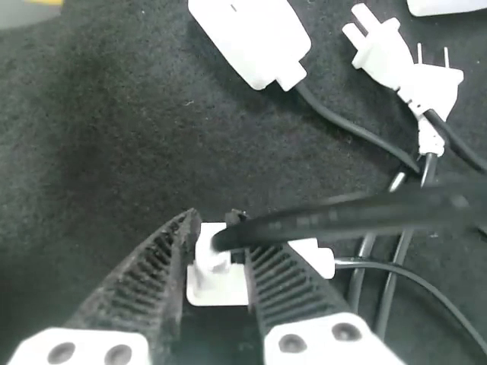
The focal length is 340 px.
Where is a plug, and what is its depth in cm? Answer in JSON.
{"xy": [384, 57], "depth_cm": 14.2}
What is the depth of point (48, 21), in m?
0.148
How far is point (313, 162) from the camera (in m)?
0.151
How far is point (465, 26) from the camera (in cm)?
16.4
